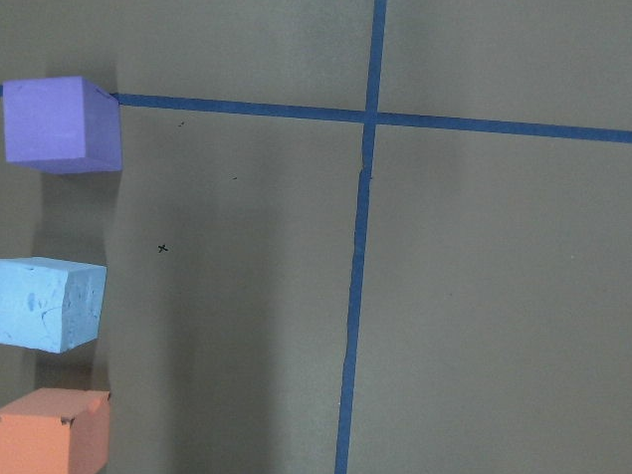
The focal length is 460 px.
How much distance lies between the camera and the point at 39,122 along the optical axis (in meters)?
0.332

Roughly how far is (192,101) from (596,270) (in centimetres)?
36.6

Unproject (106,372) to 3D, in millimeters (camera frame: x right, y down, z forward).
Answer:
(-177, 115, 391)

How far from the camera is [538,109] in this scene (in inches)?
15.07

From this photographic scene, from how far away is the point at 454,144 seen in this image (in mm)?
384

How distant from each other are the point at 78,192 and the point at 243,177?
0.465 ft

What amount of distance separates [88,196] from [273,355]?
0.207 metres

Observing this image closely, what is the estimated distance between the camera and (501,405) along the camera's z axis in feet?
1.253

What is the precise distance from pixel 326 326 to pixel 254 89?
0.685 ft

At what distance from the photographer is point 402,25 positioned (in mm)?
386

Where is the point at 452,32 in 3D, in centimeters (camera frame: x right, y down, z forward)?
(11.4, -17.2, 38.5)

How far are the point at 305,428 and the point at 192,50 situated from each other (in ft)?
1.092

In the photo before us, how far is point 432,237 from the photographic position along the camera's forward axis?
384 millimetres

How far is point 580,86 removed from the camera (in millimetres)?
382

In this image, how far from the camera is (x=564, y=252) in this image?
0.381 m

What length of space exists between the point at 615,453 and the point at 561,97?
0.300 metres

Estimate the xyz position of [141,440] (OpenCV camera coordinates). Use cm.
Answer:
(-14.7, 17.2, 38.9)

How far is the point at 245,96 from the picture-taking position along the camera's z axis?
38.9cm
